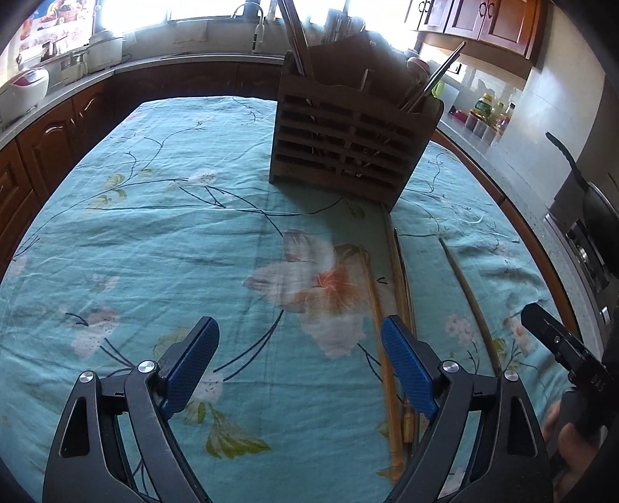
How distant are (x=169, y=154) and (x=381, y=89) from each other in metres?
0.255

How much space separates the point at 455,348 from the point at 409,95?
0.249 metres

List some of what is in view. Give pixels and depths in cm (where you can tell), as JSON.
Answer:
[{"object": "flowered teal tablecloth", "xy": [155, 240], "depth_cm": 16.6}, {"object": "slatted wooden utensil holder", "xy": [348, 143], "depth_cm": 20.1}, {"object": "black pan handle", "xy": [563, 148]}]

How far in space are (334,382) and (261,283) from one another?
82mm

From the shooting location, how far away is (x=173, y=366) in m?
0.071

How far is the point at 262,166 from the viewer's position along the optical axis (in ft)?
0.846

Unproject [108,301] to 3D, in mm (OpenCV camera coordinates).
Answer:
(-132, 33, 125)

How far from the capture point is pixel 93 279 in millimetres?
131

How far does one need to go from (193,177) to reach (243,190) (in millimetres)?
58

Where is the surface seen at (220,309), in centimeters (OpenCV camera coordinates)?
(-4.9, 3.5, 14.5)

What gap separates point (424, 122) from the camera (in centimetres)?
16.9

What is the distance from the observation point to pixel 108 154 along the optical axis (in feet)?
0.760

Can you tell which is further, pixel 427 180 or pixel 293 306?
pixel 427 180

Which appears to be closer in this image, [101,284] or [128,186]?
[101,284]

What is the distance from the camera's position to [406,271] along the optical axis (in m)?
0.198

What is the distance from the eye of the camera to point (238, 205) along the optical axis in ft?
0.686

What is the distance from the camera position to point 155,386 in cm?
6.2
